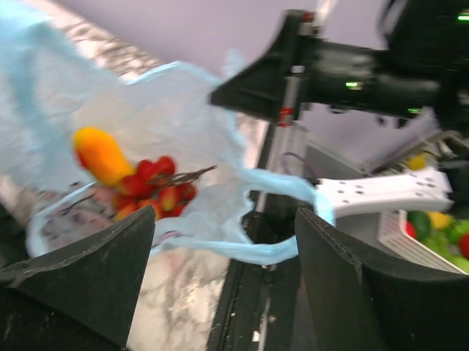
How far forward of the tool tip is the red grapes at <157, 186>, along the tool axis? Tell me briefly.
Something like 0.213 meters.
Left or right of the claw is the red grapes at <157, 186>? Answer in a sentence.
I'd say left.
